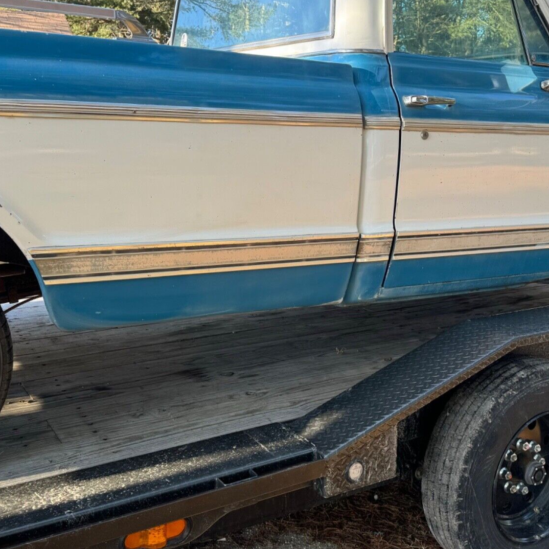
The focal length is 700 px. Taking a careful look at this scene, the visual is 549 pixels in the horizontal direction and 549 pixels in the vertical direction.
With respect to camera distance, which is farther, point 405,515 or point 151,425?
point 405,515

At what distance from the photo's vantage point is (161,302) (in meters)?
2.23

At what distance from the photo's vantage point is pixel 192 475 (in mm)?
1857

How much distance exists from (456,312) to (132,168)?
7.51 ft

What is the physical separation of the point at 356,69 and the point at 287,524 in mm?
1813

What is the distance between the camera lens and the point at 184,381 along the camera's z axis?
2.69 m

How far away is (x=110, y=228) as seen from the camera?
2.06 metres

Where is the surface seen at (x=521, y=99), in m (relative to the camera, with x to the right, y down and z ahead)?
(1.03, -0.73, 2.87)

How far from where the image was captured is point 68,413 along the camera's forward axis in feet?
7.77

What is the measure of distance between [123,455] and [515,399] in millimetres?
1272

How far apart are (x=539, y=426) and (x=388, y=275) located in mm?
781

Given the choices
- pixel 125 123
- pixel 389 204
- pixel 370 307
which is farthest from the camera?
pixel 370 307

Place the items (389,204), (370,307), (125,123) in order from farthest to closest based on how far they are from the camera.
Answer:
(370,307) > (389,204) > (125,123)

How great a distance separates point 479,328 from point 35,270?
1560 mm

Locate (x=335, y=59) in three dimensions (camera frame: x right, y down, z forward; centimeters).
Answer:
(23, -81, 263)

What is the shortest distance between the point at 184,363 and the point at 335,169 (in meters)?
1.05

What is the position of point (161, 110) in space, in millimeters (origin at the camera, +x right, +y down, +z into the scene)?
(-326, -474, 2039)

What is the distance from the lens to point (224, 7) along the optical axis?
334 cm

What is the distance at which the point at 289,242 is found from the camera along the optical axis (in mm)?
2366

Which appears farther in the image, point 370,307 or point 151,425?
point 370,307

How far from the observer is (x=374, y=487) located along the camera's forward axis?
2.37m

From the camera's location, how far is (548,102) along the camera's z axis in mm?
2964
